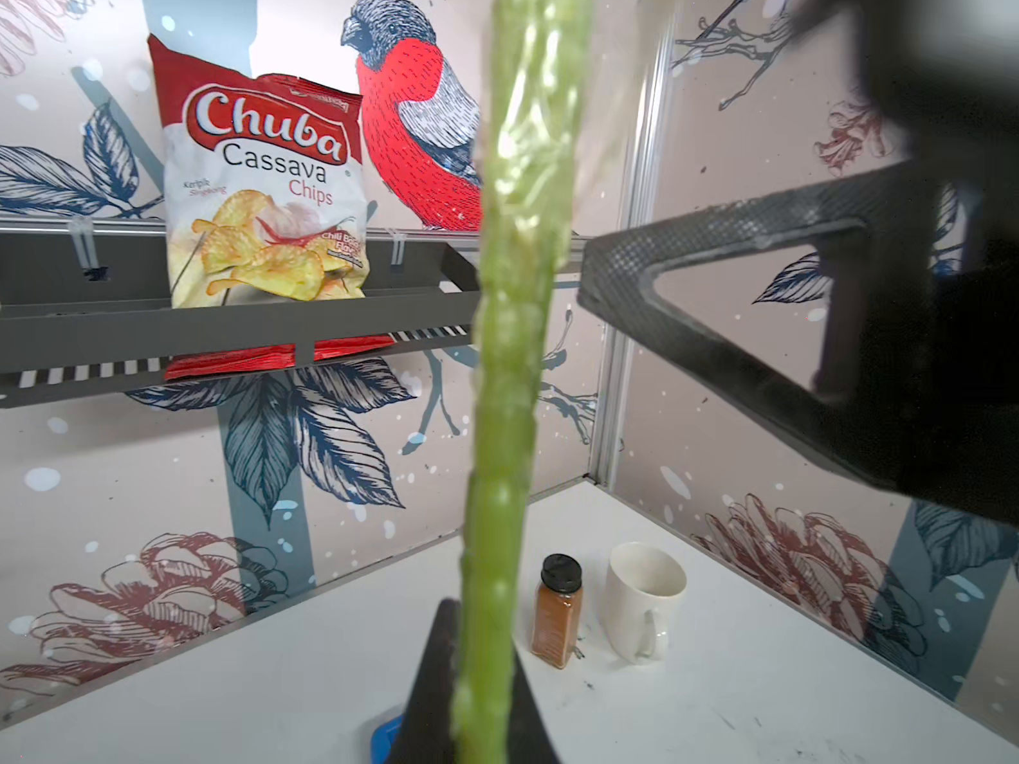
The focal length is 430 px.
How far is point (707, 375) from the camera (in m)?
0.094
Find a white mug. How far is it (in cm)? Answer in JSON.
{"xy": [633, 609], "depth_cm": 45.8}
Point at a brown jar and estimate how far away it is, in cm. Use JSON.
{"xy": [560, 591], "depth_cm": 45.3}
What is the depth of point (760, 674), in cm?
48.3
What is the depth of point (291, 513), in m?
0.565
